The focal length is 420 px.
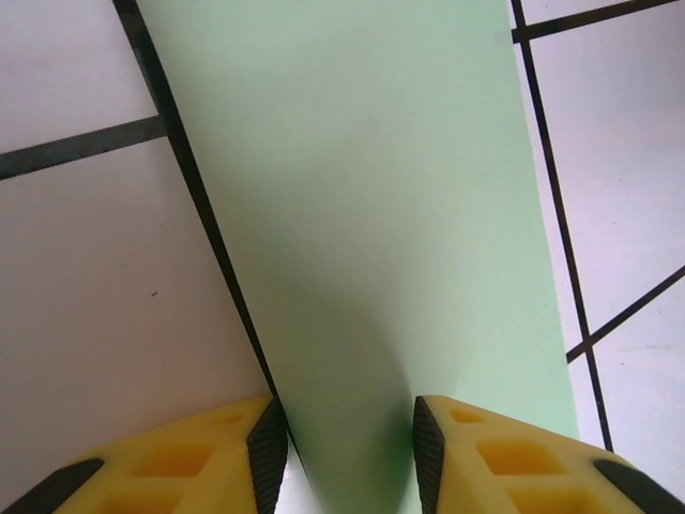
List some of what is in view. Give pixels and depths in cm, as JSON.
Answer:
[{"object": "paper", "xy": [364, 214], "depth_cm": 9.7}]

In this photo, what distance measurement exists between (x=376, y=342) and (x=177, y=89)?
0.068 m

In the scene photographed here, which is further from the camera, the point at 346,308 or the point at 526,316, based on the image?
the point at 526,316

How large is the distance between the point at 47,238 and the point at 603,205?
15.5 centimetres

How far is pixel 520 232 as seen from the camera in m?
0.120

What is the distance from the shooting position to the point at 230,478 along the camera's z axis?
2.40 inches

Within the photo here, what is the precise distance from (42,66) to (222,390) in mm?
67

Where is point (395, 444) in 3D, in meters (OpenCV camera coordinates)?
(0.014, 0.046, 0.105)

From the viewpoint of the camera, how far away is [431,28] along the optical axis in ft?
0.335

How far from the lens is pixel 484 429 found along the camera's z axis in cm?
7.2

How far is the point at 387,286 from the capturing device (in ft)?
0.332

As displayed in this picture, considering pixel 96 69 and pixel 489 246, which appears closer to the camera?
pixel 96 69

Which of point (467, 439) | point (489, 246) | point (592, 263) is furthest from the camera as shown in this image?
point (592, 263)

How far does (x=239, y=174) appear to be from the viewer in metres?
0.085

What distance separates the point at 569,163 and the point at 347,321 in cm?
9.0

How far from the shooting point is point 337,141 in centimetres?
9.3

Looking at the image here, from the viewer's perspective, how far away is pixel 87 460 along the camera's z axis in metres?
0.064

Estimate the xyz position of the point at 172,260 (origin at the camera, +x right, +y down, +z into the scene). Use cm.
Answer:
(-3.3, 0.0, 8.2)
